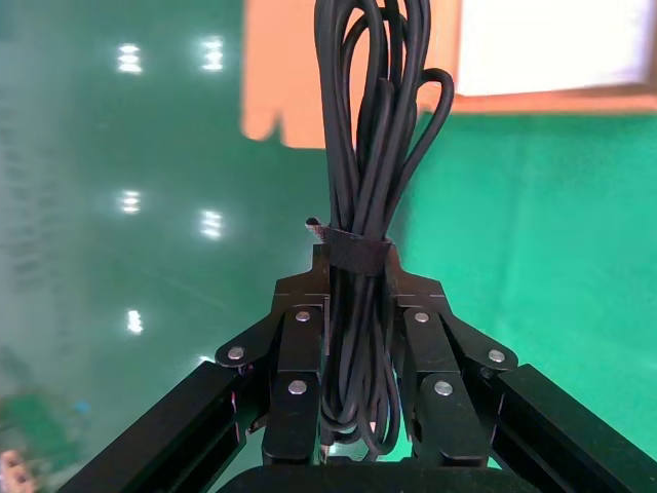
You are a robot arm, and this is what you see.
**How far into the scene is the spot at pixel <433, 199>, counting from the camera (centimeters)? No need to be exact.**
46

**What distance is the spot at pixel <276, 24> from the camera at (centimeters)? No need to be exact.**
54

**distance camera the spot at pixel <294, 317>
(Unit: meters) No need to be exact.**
0.12

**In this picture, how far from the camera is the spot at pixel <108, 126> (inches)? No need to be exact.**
33

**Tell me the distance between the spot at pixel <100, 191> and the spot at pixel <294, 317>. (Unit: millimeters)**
902

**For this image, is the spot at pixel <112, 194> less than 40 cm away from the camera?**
no

